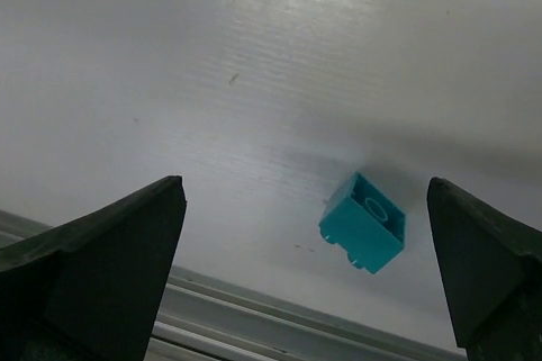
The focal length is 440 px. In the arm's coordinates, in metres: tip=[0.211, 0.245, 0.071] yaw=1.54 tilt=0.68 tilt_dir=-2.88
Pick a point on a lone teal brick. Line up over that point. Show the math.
Lone teal brick: pixel (364, 237)
Going straight down, the gripper lands at: (337, 146)
Error right in the image ~ 0.017 m
Error up in the image ~ -0.029 m
Image right, in the arm's axes = (cos(yaw), sin(yaw)) = (cos(1.54), sin(1.54)) = (0.031, 1.000)
Image up, in the arm's axes = (-sin(yaw), cos(yaw)) = (-1.000, 0.031)
Move = error right * image right + error up * image up = 0.017 * (0.031, 1.000) + (-0.029) * (-1.000, 0.031) = (0.030, 0.016) m
Target = tip + move = (0.211, 0.245) + (0.030, 0.016) = (0.241, 0.261) m
Length of the move = sqrt(0.030**2 + 0.016**2) = 0.034 m
Lined up before moving (within 0.02 m)? 0.034 >= 0.02, so no
